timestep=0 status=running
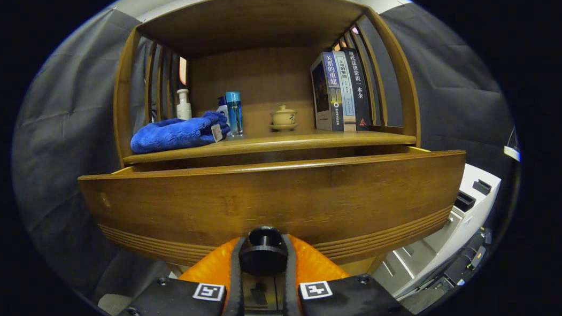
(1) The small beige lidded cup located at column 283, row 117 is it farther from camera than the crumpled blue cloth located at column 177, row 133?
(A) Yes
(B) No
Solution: A
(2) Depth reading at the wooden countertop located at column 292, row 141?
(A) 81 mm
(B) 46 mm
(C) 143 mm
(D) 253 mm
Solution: D
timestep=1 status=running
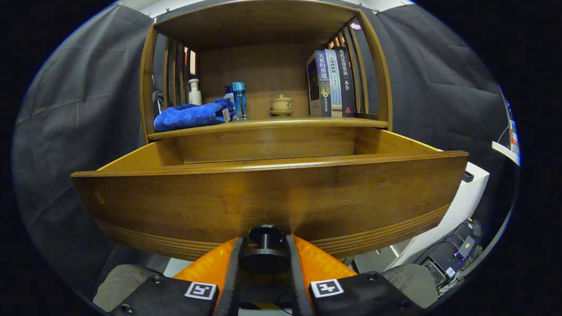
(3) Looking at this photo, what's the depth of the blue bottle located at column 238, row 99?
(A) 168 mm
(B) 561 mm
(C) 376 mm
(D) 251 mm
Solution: B
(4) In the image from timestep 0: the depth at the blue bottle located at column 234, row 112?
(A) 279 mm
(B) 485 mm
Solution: B
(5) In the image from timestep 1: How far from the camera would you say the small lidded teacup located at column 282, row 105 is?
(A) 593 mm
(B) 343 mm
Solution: A
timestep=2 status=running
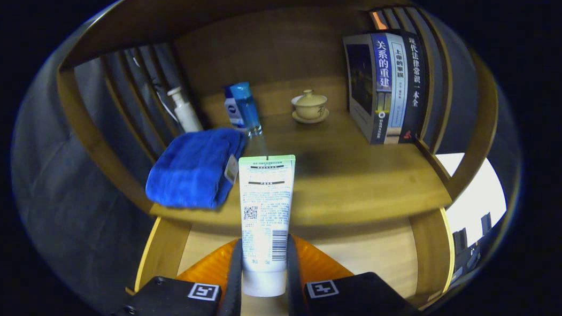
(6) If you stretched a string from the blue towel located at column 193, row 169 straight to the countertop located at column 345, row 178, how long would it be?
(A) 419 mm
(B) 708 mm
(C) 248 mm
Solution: C
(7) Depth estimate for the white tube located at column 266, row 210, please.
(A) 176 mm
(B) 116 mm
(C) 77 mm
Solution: B
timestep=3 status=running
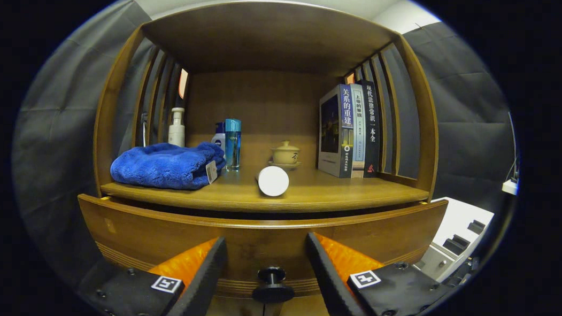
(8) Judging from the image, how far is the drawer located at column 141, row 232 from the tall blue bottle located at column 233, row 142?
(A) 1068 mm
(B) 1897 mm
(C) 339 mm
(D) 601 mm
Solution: C
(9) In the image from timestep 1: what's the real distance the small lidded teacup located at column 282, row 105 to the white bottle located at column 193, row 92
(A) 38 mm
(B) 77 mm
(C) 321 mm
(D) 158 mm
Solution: C
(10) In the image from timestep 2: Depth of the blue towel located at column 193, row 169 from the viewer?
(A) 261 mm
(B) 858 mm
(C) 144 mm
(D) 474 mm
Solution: A
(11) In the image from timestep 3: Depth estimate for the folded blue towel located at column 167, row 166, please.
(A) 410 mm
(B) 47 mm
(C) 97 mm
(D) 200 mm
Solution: D
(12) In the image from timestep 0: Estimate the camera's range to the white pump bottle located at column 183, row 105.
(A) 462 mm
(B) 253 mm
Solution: A
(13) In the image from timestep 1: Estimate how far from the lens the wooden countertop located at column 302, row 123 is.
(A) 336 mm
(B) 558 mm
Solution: A
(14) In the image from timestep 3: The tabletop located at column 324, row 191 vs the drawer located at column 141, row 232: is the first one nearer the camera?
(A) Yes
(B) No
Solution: B
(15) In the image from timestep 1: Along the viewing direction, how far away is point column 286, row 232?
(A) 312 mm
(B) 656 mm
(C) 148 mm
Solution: C
